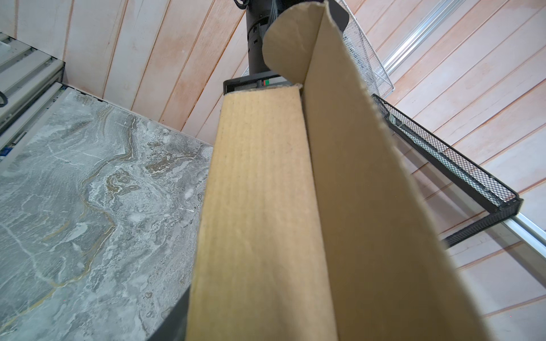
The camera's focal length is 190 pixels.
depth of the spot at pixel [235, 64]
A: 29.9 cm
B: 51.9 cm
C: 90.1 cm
B

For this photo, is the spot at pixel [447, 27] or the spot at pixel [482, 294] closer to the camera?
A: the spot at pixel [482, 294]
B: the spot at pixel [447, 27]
A

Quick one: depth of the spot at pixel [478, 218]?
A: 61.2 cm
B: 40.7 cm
B

